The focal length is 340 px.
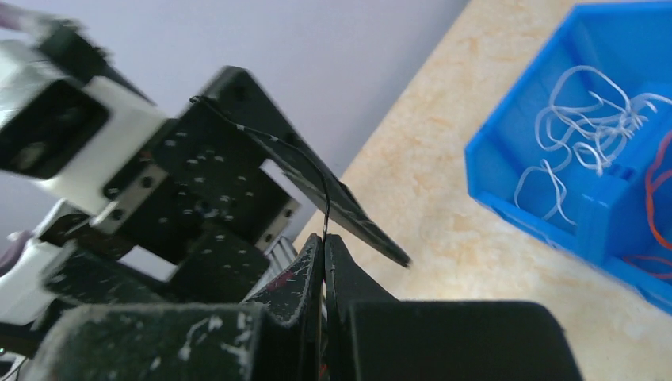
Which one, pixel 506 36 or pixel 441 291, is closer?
pixel 441 291

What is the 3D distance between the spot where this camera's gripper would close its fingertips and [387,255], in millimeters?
34

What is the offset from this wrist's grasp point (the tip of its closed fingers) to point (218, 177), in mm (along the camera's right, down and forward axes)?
(-57, -28, 28)

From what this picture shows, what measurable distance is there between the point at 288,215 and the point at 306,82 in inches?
21.06

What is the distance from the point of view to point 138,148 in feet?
0.52

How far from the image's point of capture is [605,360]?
31.0 centimetres

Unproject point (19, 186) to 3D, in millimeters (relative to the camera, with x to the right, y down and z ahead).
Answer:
(-533, -10, 569)

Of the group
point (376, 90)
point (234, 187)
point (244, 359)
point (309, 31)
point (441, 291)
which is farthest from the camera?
point (376, 90)

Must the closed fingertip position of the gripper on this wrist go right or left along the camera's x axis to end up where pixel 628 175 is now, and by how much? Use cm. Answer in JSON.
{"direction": "right", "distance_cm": 23.5}

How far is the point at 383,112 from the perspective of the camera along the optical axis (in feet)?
2.60

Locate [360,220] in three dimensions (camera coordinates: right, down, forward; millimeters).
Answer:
(12, 13, 162)

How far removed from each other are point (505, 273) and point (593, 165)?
15.8cm

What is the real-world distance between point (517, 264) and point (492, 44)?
417 mm

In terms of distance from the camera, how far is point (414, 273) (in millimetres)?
504

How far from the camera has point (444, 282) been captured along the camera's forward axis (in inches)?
18.22

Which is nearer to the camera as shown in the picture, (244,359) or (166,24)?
(244,359)

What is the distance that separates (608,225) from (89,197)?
355mm

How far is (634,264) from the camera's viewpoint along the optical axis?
0.31 metres

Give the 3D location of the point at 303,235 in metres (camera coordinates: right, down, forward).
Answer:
(-0.071, 0.093, 0.757)

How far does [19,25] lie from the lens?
0.402 feet

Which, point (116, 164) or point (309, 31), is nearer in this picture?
point (116, 164)

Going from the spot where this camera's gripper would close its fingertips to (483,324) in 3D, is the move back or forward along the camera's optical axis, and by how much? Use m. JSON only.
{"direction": "back", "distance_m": 0.117}

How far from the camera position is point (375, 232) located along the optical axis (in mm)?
161

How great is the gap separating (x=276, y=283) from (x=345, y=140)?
0.71 m

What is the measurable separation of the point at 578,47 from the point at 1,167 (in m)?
0.51

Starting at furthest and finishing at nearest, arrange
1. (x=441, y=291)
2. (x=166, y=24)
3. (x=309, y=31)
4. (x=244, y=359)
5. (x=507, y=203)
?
(x=309, y=31)
(x=166, y=24)
(x=441, y=291)
(x=507, y=203)
(x=244, y=359)

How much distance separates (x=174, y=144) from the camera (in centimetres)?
16.0
